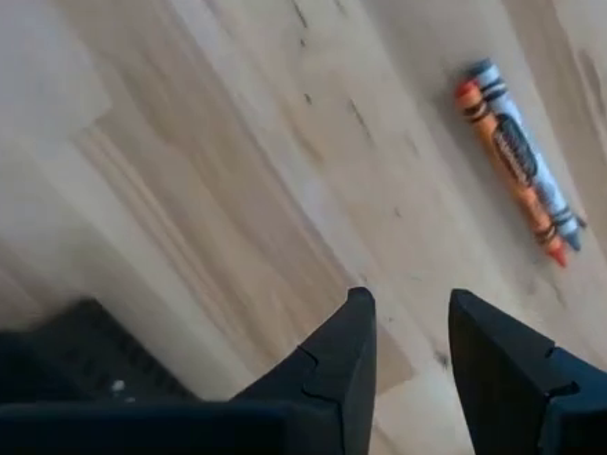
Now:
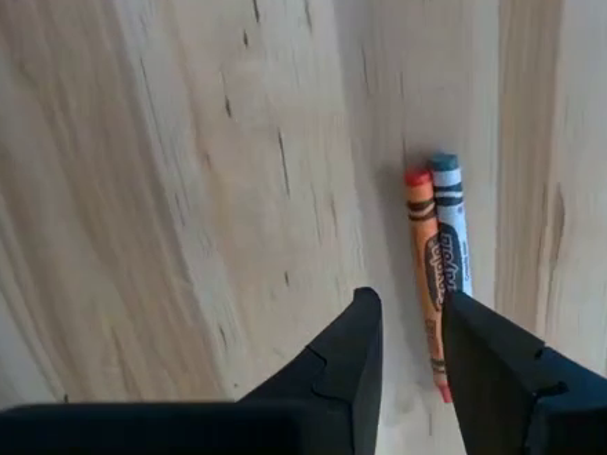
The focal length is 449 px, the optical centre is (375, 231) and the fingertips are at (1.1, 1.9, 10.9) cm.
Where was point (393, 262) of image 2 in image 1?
[470, 163]
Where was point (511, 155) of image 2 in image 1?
[530, 38]
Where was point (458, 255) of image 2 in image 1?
[521, 135]
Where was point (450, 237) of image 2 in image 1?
[509, 123]
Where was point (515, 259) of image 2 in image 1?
[568, 124]
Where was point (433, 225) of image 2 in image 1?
[492, 119]
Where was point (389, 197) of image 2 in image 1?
[448, 112]
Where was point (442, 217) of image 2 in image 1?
[495, 109]
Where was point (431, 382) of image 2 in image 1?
[543, 256]
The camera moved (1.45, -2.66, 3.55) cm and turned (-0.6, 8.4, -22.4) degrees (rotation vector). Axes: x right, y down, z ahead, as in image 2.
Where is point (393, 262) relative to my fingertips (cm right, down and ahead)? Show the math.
In image 1: (470, 163)
Lens distortion: small
Without the rotation = (470, 163) rotated by (0.6, -8.4, 22.4) degrees = (424, 188)
Shift in y = 188 - 262 = -74 px
Pixels from centre = 188 - 231 = -43 px
Depth = (focal length · move down - pixels from centre · move ahead) / shift = (449 · (-2.66) - (-43) · 3.55) / (-74) = (-1194.34 - (-152.65)) / (-74) = -1041.69 / (-74) = 14.1 cm
Right of the camera = (x - centre x) · depth / focal length = (393 - 375) · 14.1 / 449 = 0.6 cm
Down from the camera = (y - centre y) · depth / focal length = (262 - 231) · 14.1 / 449 = 1.0 cm
Offset = (right, down, depth) - fingertips = (0.6, 1.0, 14.1) - (1.1, 1.9, 10.9) = (-0.5, -0.9, 3.2) cm
Would the fingertips close on that exact spot? no
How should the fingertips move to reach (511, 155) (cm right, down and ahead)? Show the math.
In image 1: (530, 38)
Lens distortion: small
Without the rotation = (530, 38) rotated by (0.6, -8.4, 22.4) degrees = (520, 100)
Shift in y = 100 - 155 = -55 px
Pixels from centre = 100 - 231 = -131 px
Depth = (focal length · move down - pixels from centre · move ahead) / shift = (449 · (-2.66) - (-131) · 3.55) / (-55) = (-1194.34 - (-465.05)) / (-55) = -729.29 / (-55) = 13.3 cm
Right of the camera = (x - centre x) · depth / focal length = (511 - 375) · 13.3 / 449 = 4.0 cm
Down from the camera = (y - centre y) · depth / focal length = (155 - 231) · 13.3 / 449 = -2.3 cm
Offset = (right, down, depth) - fingertips = (4.0, -2.3, 13.3) - (1.1, 1.9, 10.9) = (2.9, -4.2, 2.4) cm
Would the fingertips close on that exact spot? no
